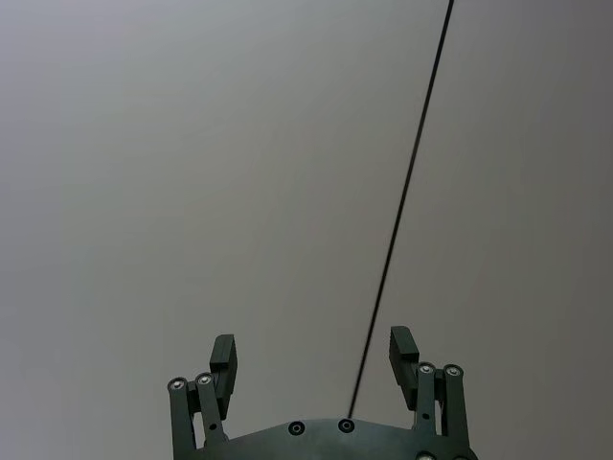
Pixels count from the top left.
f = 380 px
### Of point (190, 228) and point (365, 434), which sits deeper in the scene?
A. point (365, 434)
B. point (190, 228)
B

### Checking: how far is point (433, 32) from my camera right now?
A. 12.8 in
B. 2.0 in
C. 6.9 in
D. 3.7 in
A

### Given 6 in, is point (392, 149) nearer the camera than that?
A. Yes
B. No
B

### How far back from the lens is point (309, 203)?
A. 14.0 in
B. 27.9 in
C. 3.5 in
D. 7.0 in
A

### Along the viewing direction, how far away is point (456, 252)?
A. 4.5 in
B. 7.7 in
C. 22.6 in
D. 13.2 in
D

